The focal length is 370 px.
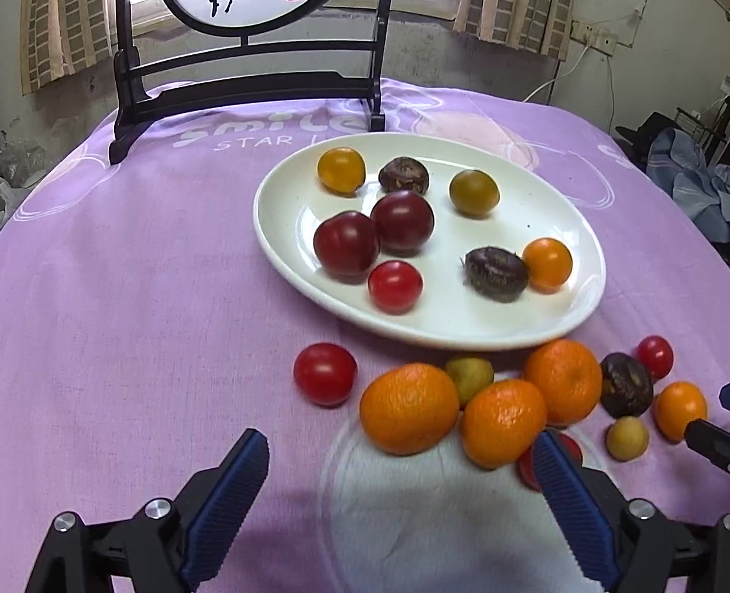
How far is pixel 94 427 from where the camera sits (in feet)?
0.51

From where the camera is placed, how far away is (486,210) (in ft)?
0.93

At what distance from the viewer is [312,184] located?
0.972 ft

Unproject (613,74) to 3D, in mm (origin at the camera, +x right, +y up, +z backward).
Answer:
(844, 832, -908)

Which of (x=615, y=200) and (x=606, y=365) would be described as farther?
(x=615, y=200)

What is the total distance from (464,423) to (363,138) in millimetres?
278

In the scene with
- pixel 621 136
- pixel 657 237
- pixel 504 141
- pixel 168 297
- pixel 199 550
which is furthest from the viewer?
pixel 621 136

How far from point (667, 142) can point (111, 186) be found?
1.35 metres

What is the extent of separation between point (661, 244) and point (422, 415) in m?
0.37

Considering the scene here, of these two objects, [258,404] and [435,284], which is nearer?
[258,404]

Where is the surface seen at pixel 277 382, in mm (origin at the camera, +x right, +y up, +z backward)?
(-47, -45, -187)

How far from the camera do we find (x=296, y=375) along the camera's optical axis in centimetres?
17.2

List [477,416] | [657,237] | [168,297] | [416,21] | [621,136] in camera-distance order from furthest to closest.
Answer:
[621,136]
[416,21]
[657,237]
[168,297]
[477,416]

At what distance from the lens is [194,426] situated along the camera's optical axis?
0.541 ft

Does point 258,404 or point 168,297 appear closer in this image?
point 258,404

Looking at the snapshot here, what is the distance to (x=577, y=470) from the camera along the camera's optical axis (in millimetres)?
76

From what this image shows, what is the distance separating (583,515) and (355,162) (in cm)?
28.1

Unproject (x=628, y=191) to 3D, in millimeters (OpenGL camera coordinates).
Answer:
(343, 151, -382)

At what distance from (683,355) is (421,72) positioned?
106.7 centimetres

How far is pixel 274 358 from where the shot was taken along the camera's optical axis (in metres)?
0.20

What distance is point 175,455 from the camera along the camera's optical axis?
0.503 ft

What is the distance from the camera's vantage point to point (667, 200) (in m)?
0.40

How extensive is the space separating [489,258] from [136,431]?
23.0 cm
